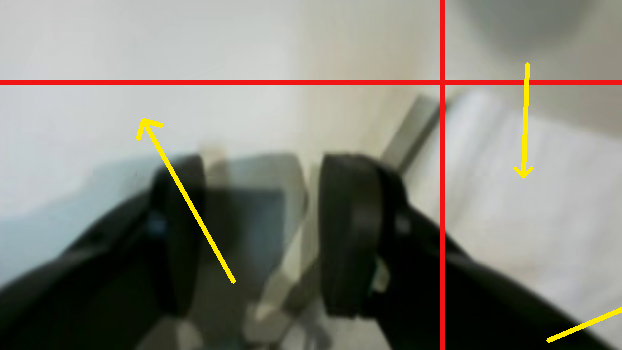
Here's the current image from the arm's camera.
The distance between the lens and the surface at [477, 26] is 147 millimetres.
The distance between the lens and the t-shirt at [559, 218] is 179 millimetres.
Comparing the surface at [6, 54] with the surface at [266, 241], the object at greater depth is the surface at [266, 241].
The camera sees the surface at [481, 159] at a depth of 159 millimetres.
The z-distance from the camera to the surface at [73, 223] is 102 millimetres.
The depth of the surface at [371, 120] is 136 millimetres.
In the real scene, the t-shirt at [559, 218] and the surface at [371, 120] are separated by 108 millimetres, point to point.
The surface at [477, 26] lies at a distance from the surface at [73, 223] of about 152 millimetres.
